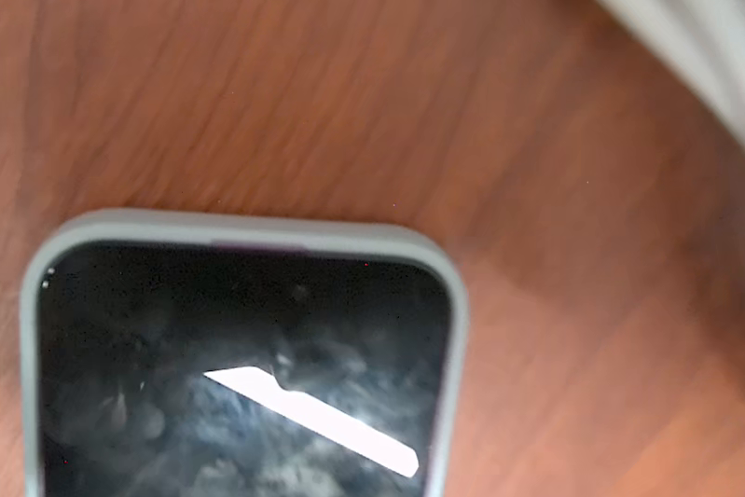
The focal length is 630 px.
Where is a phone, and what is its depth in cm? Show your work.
Location: (241, 357)
Edges: (27, 469), (444, 469)
Apparent size = 444 - 27 = 417 px
True size: about 7.5 cm
Distance from the camera = focal length * true size / apparent size = 630 * 7.5 / 417 = 11.3 cm
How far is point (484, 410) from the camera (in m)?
0.130
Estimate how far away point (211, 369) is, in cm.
11.0
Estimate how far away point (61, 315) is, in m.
0.103
